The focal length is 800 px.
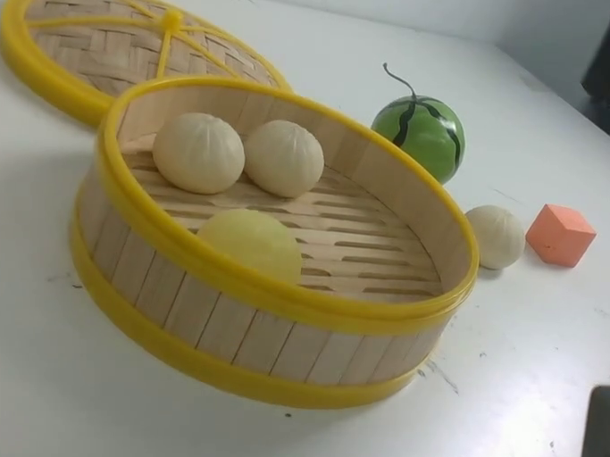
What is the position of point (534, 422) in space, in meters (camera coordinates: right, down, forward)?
(0.134, 0.114, 0.462)

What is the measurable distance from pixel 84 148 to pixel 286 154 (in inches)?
5.01

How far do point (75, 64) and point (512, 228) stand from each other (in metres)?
0.321

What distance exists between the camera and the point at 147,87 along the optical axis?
1.525 ft

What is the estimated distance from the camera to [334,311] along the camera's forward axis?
0.370 m

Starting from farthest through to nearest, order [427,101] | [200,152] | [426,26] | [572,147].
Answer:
[426,26], [572,147], [427,101], [200,152]

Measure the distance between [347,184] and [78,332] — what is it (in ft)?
0.731

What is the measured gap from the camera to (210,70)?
0.595 m

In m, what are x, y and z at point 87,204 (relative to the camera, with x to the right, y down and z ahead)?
(-0.110, -0.012, 0.419)

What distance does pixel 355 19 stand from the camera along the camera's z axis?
3.249ft

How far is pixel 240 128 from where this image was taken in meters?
0.526

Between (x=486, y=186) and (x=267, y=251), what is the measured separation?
1.270ft

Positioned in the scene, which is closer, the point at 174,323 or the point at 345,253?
the point at 174,323

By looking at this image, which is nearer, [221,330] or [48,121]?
[221,330]

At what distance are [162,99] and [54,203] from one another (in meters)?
0.084

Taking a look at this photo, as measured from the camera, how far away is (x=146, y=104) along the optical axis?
0.465 m

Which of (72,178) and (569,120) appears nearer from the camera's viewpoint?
(72,178)

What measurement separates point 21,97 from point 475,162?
41.6 centimetres

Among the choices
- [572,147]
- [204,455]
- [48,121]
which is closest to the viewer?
[204,455]

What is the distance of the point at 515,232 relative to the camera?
579 mm

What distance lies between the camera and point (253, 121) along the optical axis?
52.8 cm

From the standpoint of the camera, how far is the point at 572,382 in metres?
0.515

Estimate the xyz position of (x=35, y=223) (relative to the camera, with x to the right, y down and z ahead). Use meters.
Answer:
(-0.141, -0.002, 0.436)
